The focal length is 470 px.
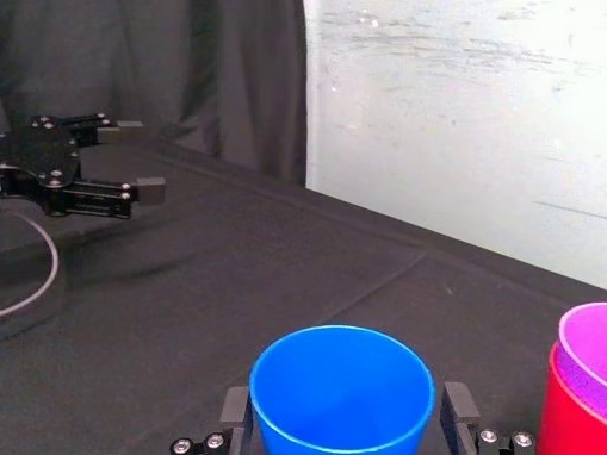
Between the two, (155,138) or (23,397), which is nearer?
(23,397)

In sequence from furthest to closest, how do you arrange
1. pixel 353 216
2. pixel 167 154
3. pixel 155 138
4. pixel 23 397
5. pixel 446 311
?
1. pixel 155 138
2. pixel 167 154
3. pixel 353 216
4. pixel 446 311
5. pixel 23 397

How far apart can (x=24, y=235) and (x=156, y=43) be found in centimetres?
43.6

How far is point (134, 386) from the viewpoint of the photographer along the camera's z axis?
0.27m

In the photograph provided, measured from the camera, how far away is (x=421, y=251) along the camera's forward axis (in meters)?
0.43

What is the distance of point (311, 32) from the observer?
857mm

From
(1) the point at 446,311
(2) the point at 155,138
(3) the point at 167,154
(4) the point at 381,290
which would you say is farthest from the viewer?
(2) the point at 155,138

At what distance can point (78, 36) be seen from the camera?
0.71m

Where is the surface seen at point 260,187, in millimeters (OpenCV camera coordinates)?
(-52, -48, 584)

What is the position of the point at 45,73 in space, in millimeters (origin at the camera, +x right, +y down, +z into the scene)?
(-375, -224, 704)

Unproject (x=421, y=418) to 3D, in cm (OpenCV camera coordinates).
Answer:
(4.1, 6.6, 15.7)

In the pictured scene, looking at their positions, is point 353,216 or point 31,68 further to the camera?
point 31,68

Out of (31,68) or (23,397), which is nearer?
(23,397)

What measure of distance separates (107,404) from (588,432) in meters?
0.23

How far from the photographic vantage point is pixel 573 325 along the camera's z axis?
0.577 ft

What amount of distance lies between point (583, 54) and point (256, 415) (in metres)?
0.62

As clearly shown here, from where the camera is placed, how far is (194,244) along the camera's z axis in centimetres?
44.1

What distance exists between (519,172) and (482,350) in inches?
17.69

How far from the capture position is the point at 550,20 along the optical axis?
595mm

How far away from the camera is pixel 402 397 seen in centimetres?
17.7

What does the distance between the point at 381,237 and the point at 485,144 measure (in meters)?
0.34

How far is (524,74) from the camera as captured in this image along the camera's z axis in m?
0.63

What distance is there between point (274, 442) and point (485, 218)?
649 mm
